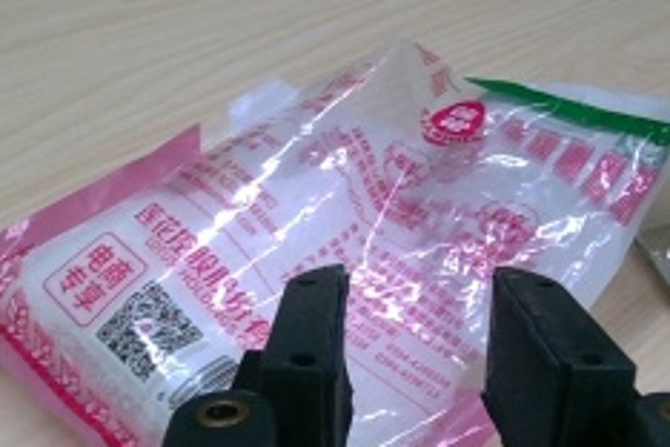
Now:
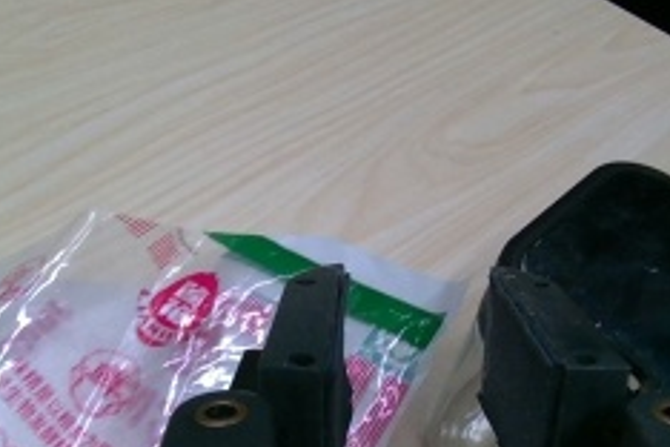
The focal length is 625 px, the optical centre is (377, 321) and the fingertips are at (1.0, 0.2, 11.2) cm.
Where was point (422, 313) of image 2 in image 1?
[662, 124]
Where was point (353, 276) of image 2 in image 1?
[596, 105]
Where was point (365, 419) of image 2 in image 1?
[622, 195]
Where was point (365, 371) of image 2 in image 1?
[618, 162]
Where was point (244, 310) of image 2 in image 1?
[509, 125]
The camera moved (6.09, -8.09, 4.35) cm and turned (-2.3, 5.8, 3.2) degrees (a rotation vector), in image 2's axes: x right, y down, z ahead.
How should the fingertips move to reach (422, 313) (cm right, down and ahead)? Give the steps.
In image 1: (662, 124)
Lens distortion: small
With the camera's turn undone = (662, 124) rotated by (2.3, -5.8, -3.2) degrees = (580, 91)
Parallax in y = 91 - 313 = -222 px
Pixels from centre = 91 - 321 = -230 px
Depth = (focal length * move down - pixels from centre * move ahead) / parallax = (625 * (-8.09) - (-230) * 4.35) / (-222) = (-5056.25 - (-1000.5)) / (-222) = -4055.75 / (-222) = 18.3 cm
Right of the camera = (x - centre x) * depth / focal length = (422 - 377) * 18.3 / 625 = 1.3 cm
Down from the camera = (y - centre y) * depth / focal length = (313 - 321) * 18.3 / 625 = -0.2 cm
From the fingertips = (right, down, depth) - fingertips = (1.3, -0.2, 18.3) - (1.0, 0.2, 11.2) = (0.3, -0.4, 7.1) cm
Between the fingers? no
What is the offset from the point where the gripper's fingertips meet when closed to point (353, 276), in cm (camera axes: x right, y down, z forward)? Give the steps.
In image 1: (596, 105)
Lens distortion: small
With the camera's turn undone = (596, 105) rotated by (2.3, -5.8, -3.2) degrees = (517, 73)
Parallax in y = 73 - 276 = -203 px
Pixels from centre = 73 - 321 = -248 px
Depth = (focal length * move down - pixels from centre * move ahead) / parallax = (625 * (-8.09) - (-248) * 4.35) / (-203) = (-5056.25 - (-1078.8)) / (-203) = -3977.45 / (-203) = 19.6 cm
Right of the camera = (x - centre x) * depth / focal length = (353 - 377) * 19.6 / 625 = -0.8 cm
Down from the camera = (y - centre y) * depth / focal length = (276 - 321) * 19.6 / 625 = -1.4 cm
From the fingertips = (right, down, depth) - fingertips = (-0.8, -1.4, 19.6) - (1.0, 0.2, 11.2) = (-1.8, -1.6, 8.4) cm
Between the fingers? no
